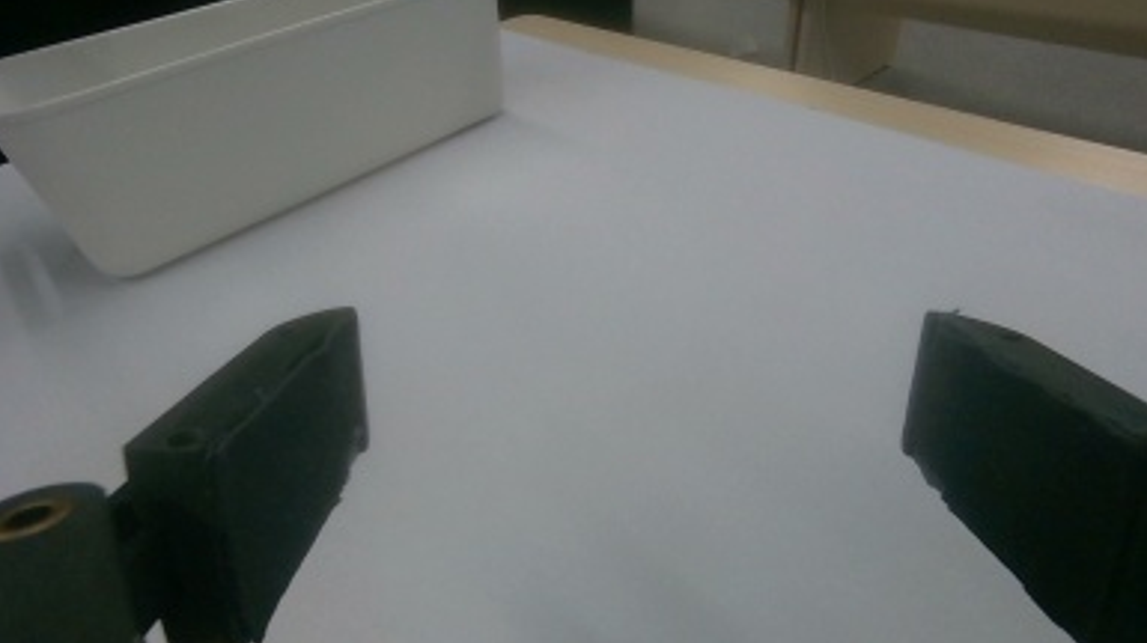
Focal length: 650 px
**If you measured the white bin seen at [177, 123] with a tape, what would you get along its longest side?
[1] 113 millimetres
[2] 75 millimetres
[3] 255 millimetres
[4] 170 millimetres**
[3]

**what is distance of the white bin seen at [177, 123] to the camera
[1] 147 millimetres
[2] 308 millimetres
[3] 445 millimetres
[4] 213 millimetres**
[2]

